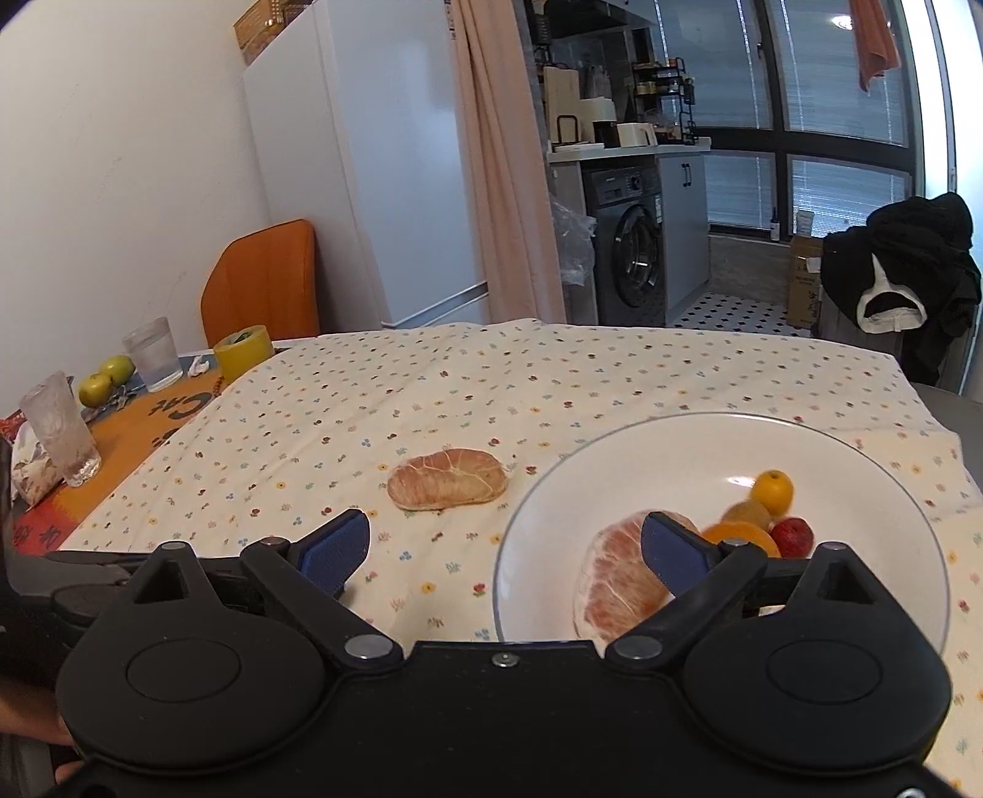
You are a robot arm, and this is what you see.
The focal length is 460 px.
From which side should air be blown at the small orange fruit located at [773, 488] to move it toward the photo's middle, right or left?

right

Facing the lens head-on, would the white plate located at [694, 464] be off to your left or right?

left

